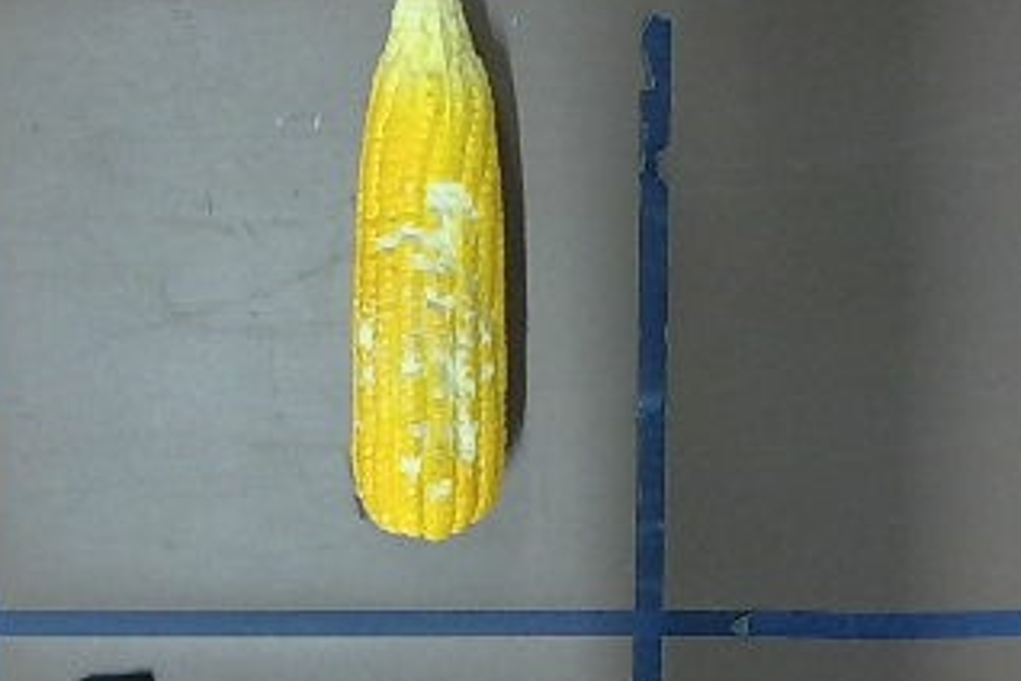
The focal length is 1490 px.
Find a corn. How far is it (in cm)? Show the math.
Pixel: (431, 229)
Edges: (358, 249), (502, 251)
Apparent size = sqrt((502 - 358)**2 + (251 - 249)**2) = 144 px
Real size ~ 4.6 cm
Depth = focal length * real size / apparent size = 1490 * 4.6 / 144 = 47.6 cm
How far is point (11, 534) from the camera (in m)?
0.530
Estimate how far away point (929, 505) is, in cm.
52.1
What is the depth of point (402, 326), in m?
0.466
